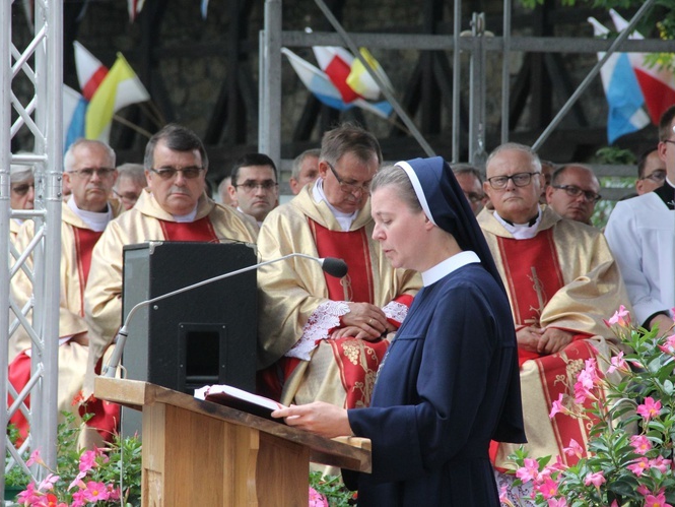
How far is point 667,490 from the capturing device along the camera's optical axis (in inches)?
296

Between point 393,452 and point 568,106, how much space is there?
1023 centimetres

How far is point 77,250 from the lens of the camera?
44.6 feet

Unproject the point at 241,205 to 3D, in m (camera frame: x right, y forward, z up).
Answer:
(-0.55, 14.54, 0.27)

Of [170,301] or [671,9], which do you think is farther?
[671,9]

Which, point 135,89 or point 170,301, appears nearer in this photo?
point 170,301

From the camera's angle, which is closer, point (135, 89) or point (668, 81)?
point (668, 81)

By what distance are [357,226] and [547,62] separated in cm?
1146

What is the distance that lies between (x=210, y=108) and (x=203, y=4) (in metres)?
3.76

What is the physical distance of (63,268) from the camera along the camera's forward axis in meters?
13.4

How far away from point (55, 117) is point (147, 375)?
1.08m

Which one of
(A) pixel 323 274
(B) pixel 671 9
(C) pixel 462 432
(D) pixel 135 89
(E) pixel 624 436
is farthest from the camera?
(D) pixel 135 89

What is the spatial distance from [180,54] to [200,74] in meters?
0.35

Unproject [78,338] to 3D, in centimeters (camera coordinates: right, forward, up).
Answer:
(-130, 1273, -43)

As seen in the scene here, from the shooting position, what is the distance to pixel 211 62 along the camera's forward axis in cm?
2813

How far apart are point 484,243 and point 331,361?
4543 mm

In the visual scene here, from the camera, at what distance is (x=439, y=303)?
6.30m

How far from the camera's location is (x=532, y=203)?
12474mm

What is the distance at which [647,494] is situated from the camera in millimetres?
7478

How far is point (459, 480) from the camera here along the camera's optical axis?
6382mm

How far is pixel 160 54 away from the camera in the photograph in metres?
28.4

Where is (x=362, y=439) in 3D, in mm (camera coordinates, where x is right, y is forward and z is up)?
(61, 6062, -444)

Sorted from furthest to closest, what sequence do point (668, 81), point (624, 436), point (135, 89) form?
point (135, 89)
point (668, 81)
point (624, 436)
